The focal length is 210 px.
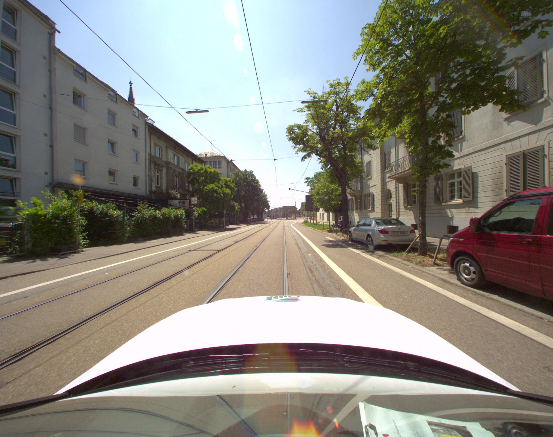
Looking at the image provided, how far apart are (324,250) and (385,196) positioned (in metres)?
12.3

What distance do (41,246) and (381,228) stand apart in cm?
1524

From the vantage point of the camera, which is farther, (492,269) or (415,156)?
(415,156)

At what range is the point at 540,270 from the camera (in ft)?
10.3

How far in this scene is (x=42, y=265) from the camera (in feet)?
26.0

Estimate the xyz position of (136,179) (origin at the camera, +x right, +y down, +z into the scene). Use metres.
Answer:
(-16.72, -4.38, 24.06)

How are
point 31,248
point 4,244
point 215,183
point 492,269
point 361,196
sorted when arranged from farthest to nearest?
point 215,183
point 361,196
point 31,248
point 4,244
point 492,269

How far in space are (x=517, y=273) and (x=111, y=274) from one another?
29.8ft

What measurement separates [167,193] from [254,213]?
172ft

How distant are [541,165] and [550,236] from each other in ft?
23.3

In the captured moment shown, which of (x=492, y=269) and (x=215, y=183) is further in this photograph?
(x=215, y=183)

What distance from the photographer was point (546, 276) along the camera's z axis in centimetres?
308

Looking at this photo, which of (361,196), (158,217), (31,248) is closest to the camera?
(31,248)

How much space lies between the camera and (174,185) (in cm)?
3147

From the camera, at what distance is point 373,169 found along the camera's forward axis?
67.9ft

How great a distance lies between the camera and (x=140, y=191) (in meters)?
24.3

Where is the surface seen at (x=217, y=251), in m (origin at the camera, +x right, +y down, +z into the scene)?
(-2.97, 1.60, 9.84)

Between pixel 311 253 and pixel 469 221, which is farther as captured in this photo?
pixel 311 253

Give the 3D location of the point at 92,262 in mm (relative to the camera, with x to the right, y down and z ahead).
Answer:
(-7515, 1807, 8291)

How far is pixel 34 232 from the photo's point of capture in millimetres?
9115

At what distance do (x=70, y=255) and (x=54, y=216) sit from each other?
1962mm

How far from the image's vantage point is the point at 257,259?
783 cm

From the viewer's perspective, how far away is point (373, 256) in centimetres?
816
